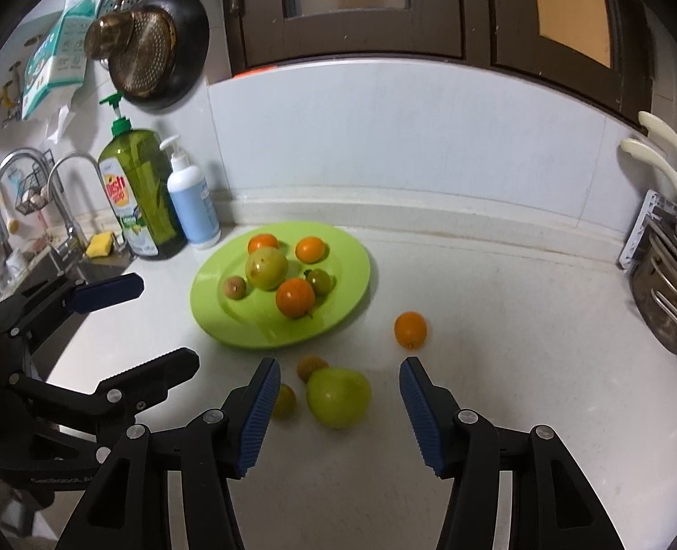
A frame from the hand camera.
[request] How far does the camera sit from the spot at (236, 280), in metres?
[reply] approx. 0.30 metres
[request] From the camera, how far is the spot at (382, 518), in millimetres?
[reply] approx. 138 millimetres
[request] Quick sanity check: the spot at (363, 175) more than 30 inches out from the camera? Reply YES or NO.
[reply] NO
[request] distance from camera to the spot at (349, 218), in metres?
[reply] approx. 0.41 metres
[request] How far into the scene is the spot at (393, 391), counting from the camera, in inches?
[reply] approx. 9 inches
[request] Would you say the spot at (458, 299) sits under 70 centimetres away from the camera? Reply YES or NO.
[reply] YES
